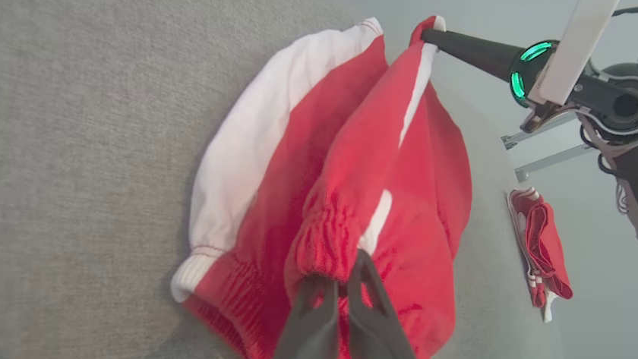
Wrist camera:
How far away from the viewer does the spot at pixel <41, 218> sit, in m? 0.117
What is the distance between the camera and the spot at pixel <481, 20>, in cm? 80.9
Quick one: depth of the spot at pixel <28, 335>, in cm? 10.3
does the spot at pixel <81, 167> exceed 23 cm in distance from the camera Nope
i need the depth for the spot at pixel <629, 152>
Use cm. 25.4
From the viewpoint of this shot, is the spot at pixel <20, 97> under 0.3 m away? Yep
